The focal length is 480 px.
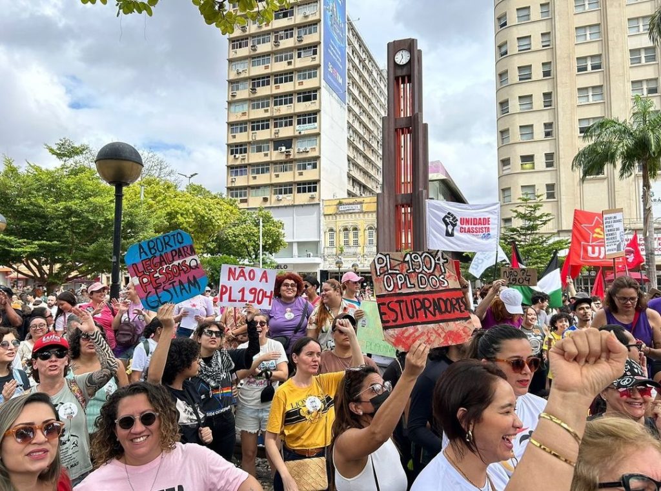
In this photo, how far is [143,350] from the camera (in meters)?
4.77

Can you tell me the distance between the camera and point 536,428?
1.24 metres

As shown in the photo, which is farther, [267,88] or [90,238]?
[267,88]

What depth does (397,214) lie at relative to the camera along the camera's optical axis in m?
14.8

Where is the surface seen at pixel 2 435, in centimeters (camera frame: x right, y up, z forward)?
(-158, -91, 230)

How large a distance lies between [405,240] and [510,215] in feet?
92.5

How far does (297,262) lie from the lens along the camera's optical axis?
191 feet

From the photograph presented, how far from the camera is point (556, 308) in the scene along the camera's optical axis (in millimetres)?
10953

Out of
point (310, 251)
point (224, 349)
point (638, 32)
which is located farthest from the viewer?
point (310, 251)

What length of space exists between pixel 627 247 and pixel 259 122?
51925 mm

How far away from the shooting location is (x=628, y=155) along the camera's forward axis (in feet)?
64.2

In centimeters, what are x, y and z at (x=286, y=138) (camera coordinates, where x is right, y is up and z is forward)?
(-543, 1336, 5966)

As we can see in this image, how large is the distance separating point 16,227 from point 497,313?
2588 centimetres

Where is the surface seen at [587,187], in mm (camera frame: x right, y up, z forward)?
(20639, 4673, 38500)

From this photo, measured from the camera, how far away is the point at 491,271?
33.8 metres

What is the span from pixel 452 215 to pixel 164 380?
7552mm

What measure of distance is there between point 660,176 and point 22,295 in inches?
1597

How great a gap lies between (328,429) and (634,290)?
3433 millimetres

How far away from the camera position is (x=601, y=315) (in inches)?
199

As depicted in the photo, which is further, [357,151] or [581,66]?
[357,151]

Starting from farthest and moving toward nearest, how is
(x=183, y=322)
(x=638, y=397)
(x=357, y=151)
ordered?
(x=357, y=151) > (x=183, y=322) > (x=638, y=397)

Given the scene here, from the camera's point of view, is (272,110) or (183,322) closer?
(183,322)

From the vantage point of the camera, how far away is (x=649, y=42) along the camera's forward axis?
38156mm
